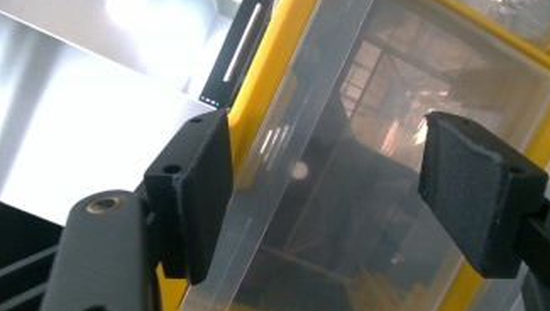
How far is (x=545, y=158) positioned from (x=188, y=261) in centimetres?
11.9

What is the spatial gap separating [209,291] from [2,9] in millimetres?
1932

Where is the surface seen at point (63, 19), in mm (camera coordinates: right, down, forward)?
(-891, -575, 1643)

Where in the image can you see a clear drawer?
(385, 222)

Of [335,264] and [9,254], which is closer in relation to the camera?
[335,264]

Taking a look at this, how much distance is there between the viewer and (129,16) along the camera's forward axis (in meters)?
1.75

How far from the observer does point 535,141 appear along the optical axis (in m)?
0.12

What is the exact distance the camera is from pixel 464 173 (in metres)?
0.08

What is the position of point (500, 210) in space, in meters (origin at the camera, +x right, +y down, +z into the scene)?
(0.047, 0.011, 0.072)

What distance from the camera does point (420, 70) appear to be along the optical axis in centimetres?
11.4

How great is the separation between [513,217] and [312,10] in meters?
0.07

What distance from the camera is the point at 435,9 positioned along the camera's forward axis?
11.1cm

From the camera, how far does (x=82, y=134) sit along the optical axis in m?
1.48

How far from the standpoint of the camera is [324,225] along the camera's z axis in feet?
0.39

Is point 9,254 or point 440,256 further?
point 9,254

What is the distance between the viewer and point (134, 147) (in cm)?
151.5

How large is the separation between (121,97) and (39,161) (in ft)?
1.26

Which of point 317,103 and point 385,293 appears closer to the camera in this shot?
point 317,103
